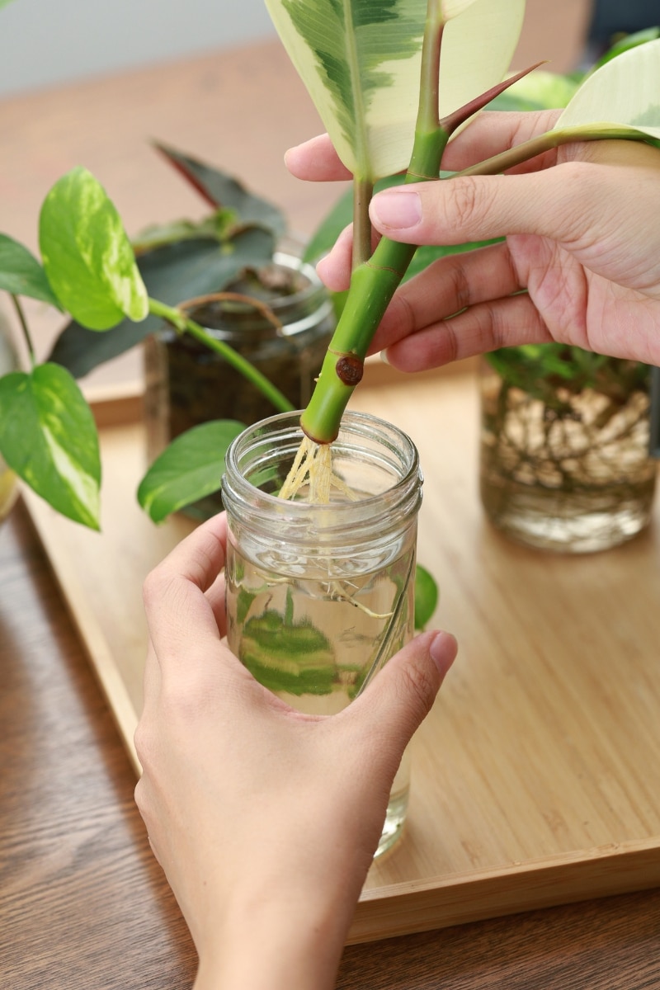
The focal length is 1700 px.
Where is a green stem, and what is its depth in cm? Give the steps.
Position in the image: (378, 267)
Endpoints: (318, 442), (435, 3)
Size in the image = sqrt((435 - 318)^2 + (442 - 3)^2) = 454 px
Physical size: about 13.4 cm
Distance from the camera = focal length * physical size / size in the image = 1700 * 13.4 / 454 = 50.2 cm
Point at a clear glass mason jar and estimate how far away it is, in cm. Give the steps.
Position in the image: (323, 568)
Endpoints: (297, 412), (377, 852)
Size in the image = sqrt((377 - 297)^2 + (852 - 412)^2) = 447 px
Physical size: about 13.8 cm
Distance from the camera = focal length * physical size / size in the image = 1700 * 13.8 / 447 = 52.5 cm
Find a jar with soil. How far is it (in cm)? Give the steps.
Position in the image: (257, 333)
Endpoints: (148, 445), (317, 276)
Size in the image = sqrt((317 - 148)^2 + (445 - 276)^2) = 239 px
Physical size: about 9.9 cm
Distance from the camera = focal length * physical size / size in the image = 1700 * 9.9 / 239 = 70.4 cm
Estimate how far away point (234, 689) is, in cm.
48.5
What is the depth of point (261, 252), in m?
0.706
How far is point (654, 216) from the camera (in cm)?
50.4
